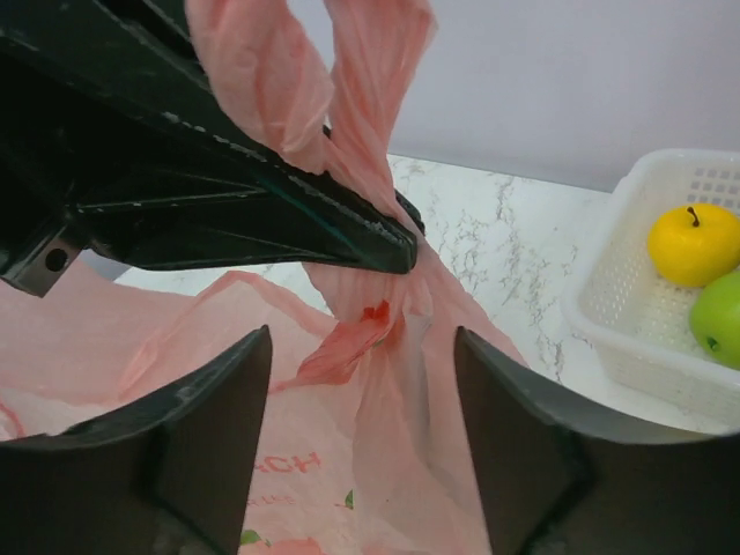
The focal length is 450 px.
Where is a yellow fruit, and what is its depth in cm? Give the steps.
Pixel: (695, 237)
Edge pixels: (693, 205), (693, 286)
Apparent size = 286 - 205 = 81 px
True size: about 7.6 cm
Distance from the camera = focal length * true size / apparent size = 450 * 7.6 / 81 = 42.2 cm
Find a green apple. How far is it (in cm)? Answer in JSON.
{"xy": [715, 311], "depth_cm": 36.1}
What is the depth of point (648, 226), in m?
0.46
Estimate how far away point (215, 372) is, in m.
0.11
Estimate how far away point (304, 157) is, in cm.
9.7
